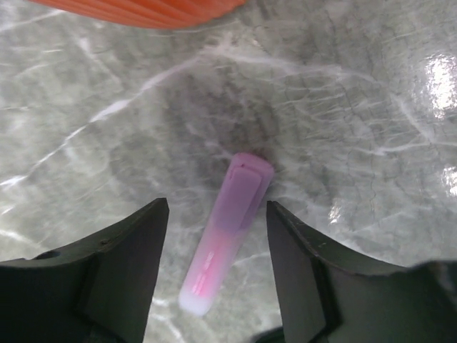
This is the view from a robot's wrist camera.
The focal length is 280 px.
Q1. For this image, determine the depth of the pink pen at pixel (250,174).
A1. It's 6.2 in away.

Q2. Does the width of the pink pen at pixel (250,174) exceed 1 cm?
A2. yes

